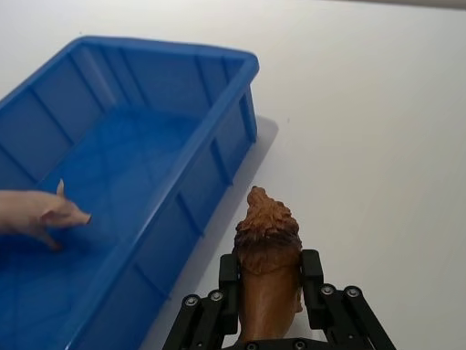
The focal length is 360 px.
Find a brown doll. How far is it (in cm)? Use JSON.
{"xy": [267, 243], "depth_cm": 16.1}
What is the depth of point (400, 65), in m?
0.34
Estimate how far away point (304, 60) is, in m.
0.37
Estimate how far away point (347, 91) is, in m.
0.33
